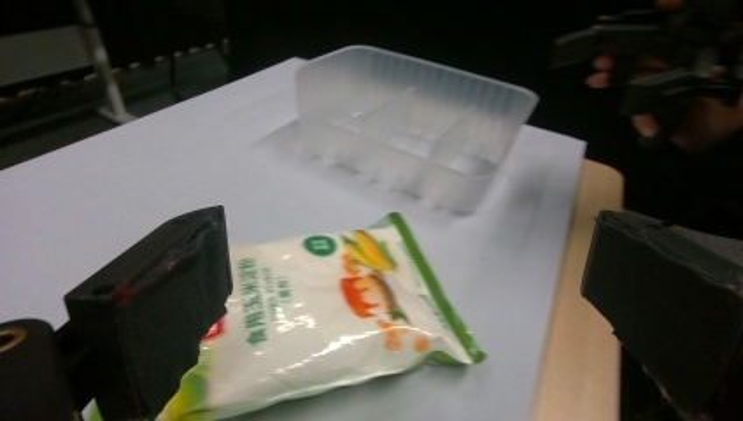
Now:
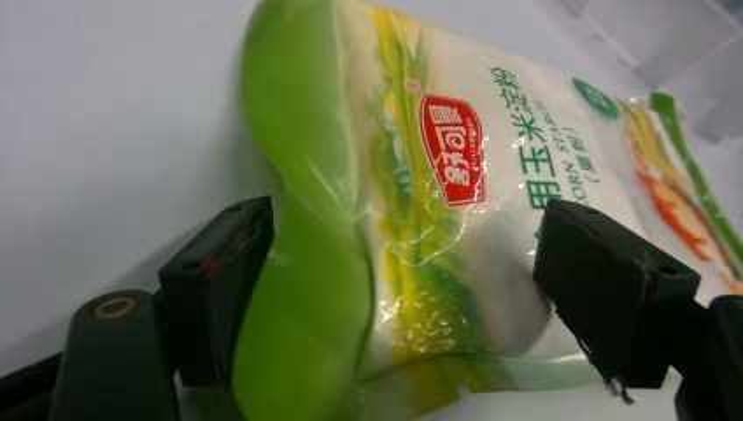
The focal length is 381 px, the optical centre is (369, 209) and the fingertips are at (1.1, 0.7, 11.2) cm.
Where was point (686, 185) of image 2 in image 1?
[395, 268]
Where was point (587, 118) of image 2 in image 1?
[303, 263]
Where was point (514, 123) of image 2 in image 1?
[242, 289]
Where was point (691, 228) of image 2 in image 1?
[370, 300]
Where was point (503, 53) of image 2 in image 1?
[252, 246]
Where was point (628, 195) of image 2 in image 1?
[315, 300]
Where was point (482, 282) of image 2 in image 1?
[214, 373]
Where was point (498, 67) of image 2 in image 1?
[243, 258]
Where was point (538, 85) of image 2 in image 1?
[269, 257]
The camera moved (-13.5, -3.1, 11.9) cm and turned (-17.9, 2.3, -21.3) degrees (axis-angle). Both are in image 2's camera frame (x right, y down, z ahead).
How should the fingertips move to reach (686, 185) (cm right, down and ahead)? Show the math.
Match in image 1: (395, 268)
Lens distortion: small
Without the rotation = (395, 268) rotated by (17.9, -2.3, 21.3) degrees = (379, 153)
Parallax in x = 379 - 686 = -307 px
Pixels from centre = 379 - 369 = 10 px
Depth = (focal length * move right - pixels from centre * move ahead) / parallax = (381 * (-13.5) - 10 * 11.9) / (-307) = (-5143.5 - 119) / (-307) = -5262.5 / (-307) = 17.1 cm
Right of the camera: about 14.4 cm
Down from the camera: about -1.1 cm
Offset = (right, down, depth) - fingertips = (14.4, -1.1, 17.1) - (1.1, 0.7, 11.2) = (13.3, -1.8, 5.9) cm
Would the fingertips close on that exact spot? no
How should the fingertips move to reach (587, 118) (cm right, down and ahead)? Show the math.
Match in image 1: (303, 263)
Lens distortion: small
Without the rotation = (303, 263) rotated by (17.9, -2.3, 21.3) degrees = (293, 114)
Parallax in x = 293 - 587 = -294 px
Pixels from centre = 293 - 369 = -76 px
Depth = (focal length * move right - pixels from centre * move ahead) / parallax = (381 * (-13.5) - (-76) * 11.9) / (-294) = (-5143.5 - (-904.4)) / (-294) = -4239.1 / (-294) = 14.4 cm
Right of the camera = (x - centre x) * depth / focal length = (587 - 369) * 14.4 / 381 = 8.2 cm
Down from the camera = (y - centre y) * depth / focal length = (118 - 209) * 14.4 / 381 = -3.4 cm
Offset = (right, down, depth) - fingertips = (8.2, -3.4, 14.4) - (1.1, 0.7, 11.2) = (7.1, -4.1, 3.2) cm
Would the fingertips close on that exact spot? no
